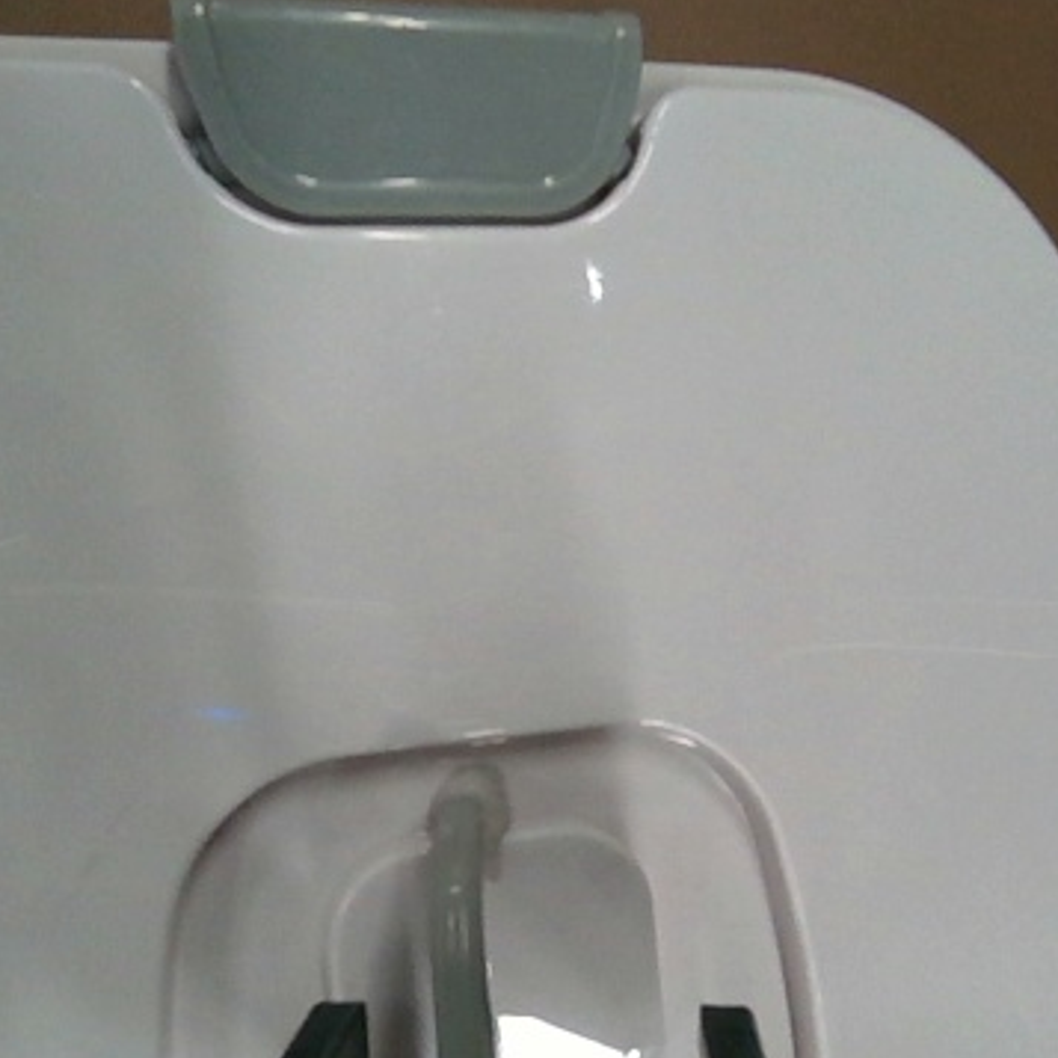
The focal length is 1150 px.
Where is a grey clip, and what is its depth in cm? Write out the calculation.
Position in the image: (339, 111)
Opposite edges: (194, 103), (629, 124)
Size in the image = √((629 - 194)² + (124 - 103)²) = 436 px
Actual size ≈ 5.9 cm
Depth = focal length · actual size / size in the image = 1150 · 5.9 / 436 = 15.6 cm
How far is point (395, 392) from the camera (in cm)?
16.1
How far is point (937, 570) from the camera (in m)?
0.185
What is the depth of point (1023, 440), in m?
0.189
